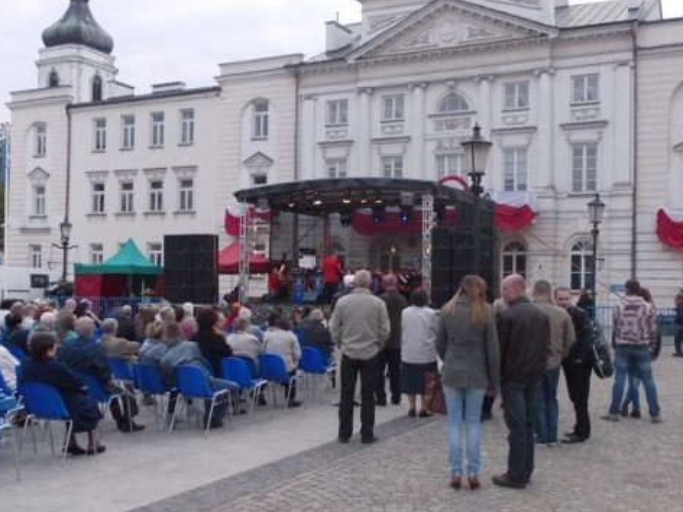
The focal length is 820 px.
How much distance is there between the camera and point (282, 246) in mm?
33335

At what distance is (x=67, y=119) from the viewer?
45.7 meters

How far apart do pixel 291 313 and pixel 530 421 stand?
1623 centimetres

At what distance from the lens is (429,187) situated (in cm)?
2264

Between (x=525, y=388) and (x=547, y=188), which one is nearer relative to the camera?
(x=525, y=388)

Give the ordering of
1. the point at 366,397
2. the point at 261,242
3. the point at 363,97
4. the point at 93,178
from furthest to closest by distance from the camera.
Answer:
the point at 93,178, the point at 363,97, the point at 261,242, the point at 366,397

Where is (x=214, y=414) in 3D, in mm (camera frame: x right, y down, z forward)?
(-1574, 1973, 10258)

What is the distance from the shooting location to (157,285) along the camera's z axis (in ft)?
115

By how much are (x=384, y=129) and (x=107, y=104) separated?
1671 cm

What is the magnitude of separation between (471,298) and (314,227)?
85.7 feet

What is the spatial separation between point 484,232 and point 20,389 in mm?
8975

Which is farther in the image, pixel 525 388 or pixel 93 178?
pixel 93 178

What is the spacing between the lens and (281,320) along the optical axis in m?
11.8

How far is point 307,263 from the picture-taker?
28.4m

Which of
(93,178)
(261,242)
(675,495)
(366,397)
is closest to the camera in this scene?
(675,495)

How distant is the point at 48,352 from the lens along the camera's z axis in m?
8.38

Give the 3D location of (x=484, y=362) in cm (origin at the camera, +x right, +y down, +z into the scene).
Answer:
(122, 91, 697)

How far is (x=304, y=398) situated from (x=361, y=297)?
383 centimetres

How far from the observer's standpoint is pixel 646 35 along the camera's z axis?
31200mm

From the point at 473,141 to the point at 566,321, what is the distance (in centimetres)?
567

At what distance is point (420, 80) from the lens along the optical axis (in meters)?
35.2

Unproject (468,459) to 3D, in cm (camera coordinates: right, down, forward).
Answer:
(108, 174, 696)

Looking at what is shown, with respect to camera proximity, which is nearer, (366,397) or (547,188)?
(366,397)
